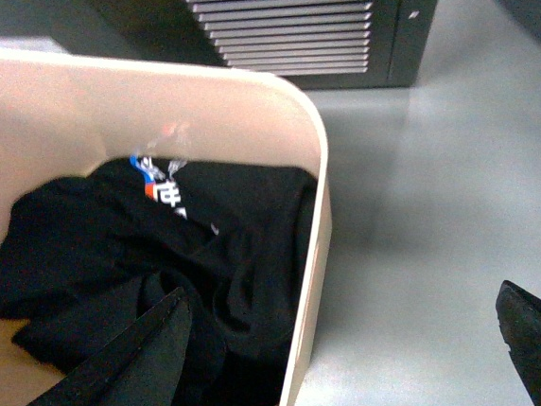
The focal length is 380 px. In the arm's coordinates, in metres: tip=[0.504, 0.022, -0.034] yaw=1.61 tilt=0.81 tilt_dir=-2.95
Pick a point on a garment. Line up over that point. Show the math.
Garment: at (95, 250)
Where the gripper would land: (355, 312)
Error right in the picture ≈ -0.260 m
Error up in the picture ≈ 0.054 m
Picture right, in the arm's axes = (cos(yaw), sin(yaw)) = (cos(1.61), sin(1.61)) = (-0.039, 0.999)
Picture up, in the arm's axes = (-sin(yaw), cos(yaw)) = (-0.999, -0.039)
Move = error right × picture right + error up × picture up = -0.260 × (-0.039, 0.999) + 0.054 × (-0.999, -0.039) = (-0.044, -0.262) m
Target = tip + move = (0.504, 0.022) + (-0.044, -0.262) = (0.460, -0.240) m
Length of the move = √((-0.044)² + (-0.262)²) = 0.266 m
Lined up already (within 0.02 m)? 0.266 ≥ 0.02, so no
